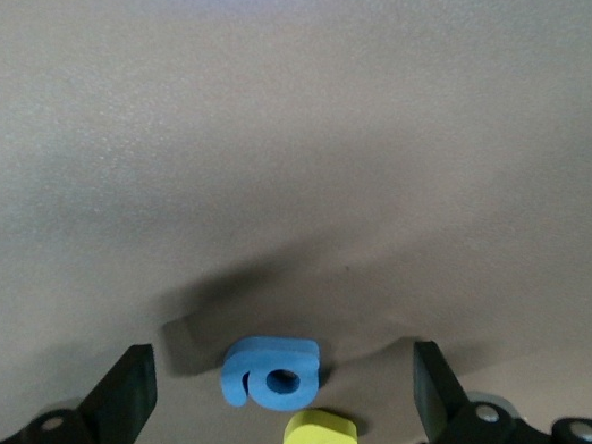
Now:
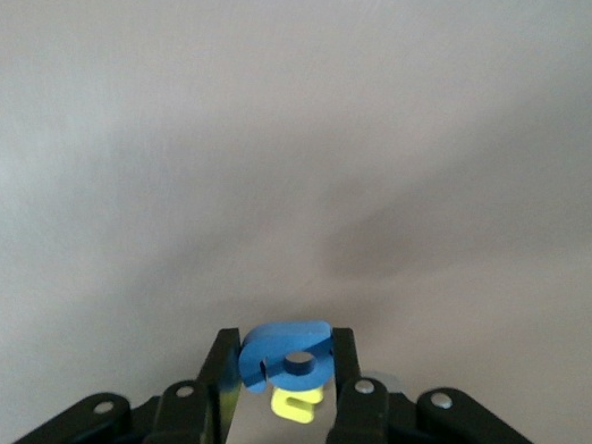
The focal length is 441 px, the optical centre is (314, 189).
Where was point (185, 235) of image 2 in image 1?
[161, 188]
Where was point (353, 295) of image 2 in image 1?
[414, 292]
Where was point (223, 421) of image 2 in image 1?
on the gripper
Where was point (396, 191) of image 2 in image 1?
[493, 126]
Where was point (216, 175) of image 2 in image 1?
[212, 91]
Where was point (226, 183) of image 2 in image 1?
[228, 105]
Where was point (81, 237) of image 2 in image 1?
[3, 187]
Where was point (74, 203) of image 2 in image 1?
out of view
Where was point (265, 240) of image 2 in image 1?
[285, 199]
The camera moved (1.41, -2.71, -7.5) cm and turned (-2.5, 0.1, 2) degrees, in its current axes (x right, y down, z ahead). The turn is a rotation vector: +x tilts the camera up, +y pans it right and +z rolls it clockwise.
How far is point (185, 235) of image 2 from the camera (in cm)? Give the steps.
In image 1: (161, 188)
Lens distortion: small
Without the rotation = (161, 188) rotated by (2.5, -0.1, -2) degrees = (160, 174)
Shift in y = 174 - 235 = -61 px
Pixels from centre = 174 - 189 = -15 px
Depth = (focal length · move down - pixels from centre · move ahead) / shift = (441 · (-2.71) - (-15) · (-7.5)) / (-61) = (-1195.11 - 112.5) / (-61) = -1307.61 / (-61) = 21.4 cm
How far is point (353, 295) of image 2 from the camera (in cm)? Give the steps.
In image 1: (414, 292)
Lens distortion: small
Without the rotation = (414, 292) rotated by (2.5, -0.1, -2) degrees = (415, 268)
Shift in x = 415 - 353 = 62 px
Pixels from centre = 415 - 314 = 101 px
Depth = (focal length · move right - pixels from centre · move ahead) / shift = (441 · 1.41 - 101 · (-7.5)) / 62 = (621.81 - (-757.5)) / 62 = 1379.31 / 62 = 22.2 cm
